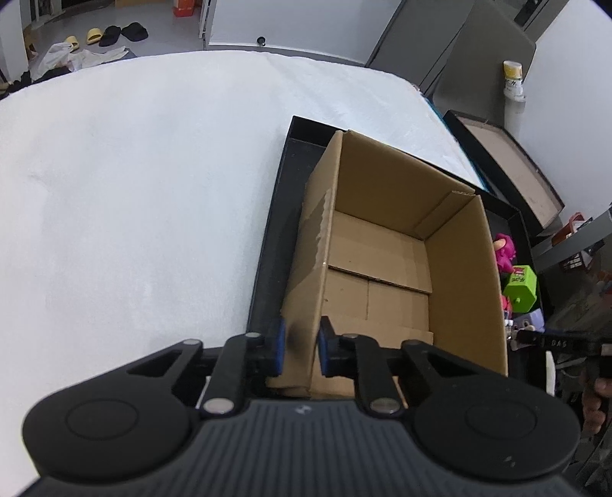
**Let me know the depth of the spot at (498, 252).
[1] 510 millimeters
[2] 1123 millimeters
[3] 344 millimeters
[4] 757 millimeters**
[3] 344 millimeters

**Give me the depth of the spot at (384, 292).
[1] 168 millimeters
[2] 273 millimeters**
[2] 273 millimeters

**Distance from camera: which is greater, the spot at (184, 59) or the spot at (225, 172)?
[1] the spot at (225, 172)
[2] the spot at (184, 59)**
[2] the spot at (184, 59)

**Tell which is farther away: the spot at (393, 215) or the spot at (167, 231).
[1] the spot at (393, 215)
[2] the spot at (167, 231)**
[1] the spot at (393, 215)

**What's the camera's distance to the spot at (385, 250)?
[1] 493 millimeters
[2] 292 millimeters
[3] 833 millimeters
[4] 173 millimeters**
[2] 292 millimeters

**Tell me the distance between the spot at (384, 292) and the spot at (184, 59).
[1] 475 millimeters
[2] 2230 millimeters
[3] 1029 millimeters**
[1] 475 millimeters

